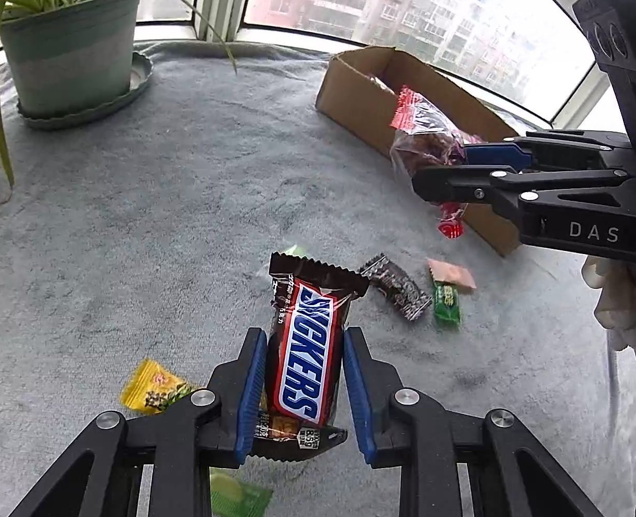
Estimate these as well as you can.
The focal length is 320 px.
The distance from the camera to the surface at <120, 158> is 20.1 centimetres.
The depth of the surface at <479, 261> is 26.1 centimetres.
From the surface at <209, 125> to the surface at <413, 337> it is 23.3 centimetres.
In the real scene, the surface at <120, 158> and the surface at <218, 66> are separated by 18.6 centimetres, point to point.
